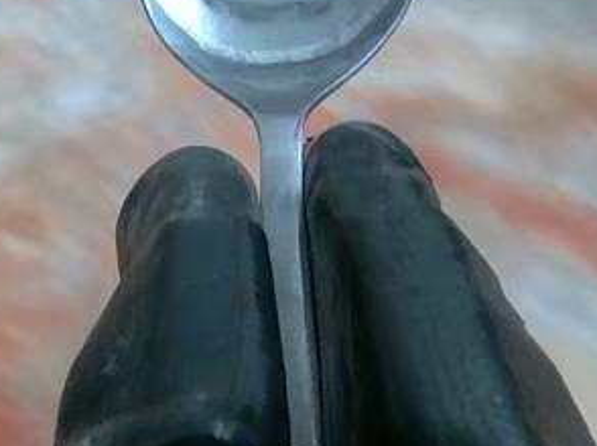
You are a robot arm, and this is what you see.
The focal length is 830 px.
- Need the camera-distance difference: the point at [459, 193] minus the point at [315, 236]. (Unit: centimetres) Number only.
= 18.4
- Need the camera-distance difference: the point at [39, 355] minus the point at [279, 185]. (Unit: centimetres) Number only.
= 10.1
- Need the camera-distance difference: the point at [445, 169] minus the point at [315, 161]. (Unit: centimetres) Number only.
= 18.3
- Taking depth into account, what's the distance between the point at [459, 193] and the point at [39, 355] in centimetres? Number only.
= 14.4
- Compute the norm of the vector from the point at [279, 185] to the point at [445, 169]. (Unit: centimetres) Number only.
= 18.7
- Compute the depth of the point at [551, 201] in camera coordinates. (Unit: centimetres) Number only.
= 27.1
- Measure how far the point at [315, 236] and the point at [315, 161] are from each other. (Unit: centimetres) Number only.
= 1.6
